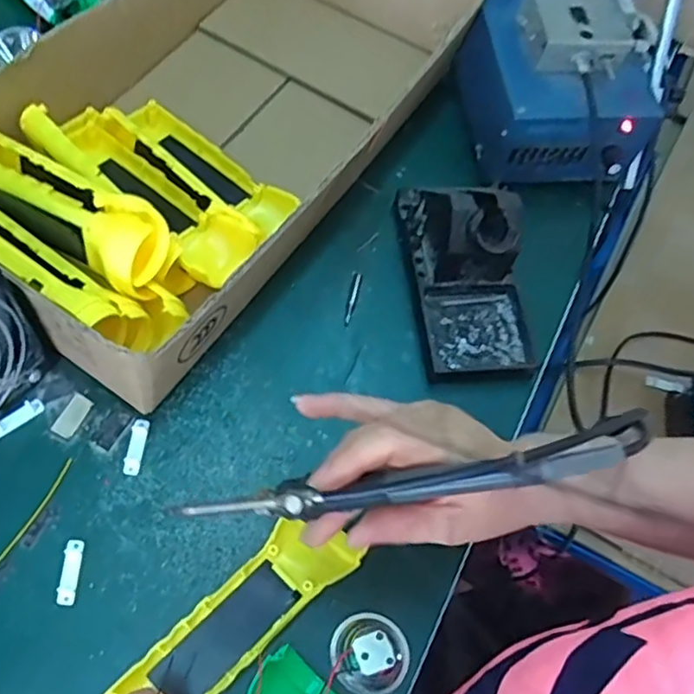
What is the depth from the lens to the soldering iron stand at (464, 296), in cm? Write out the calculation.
Opposite edges: (455, 187), (471, 377)
True span across the line of sight ~ 13.1 cm
Apparent span = sqrt((471 - 455)**2 + (377 - 187)**2) = 191 px
Focal length ~ 640 px
Distance = focal length * true span / apparent span = 640 * 13.1 / 191 = 43.9 cm
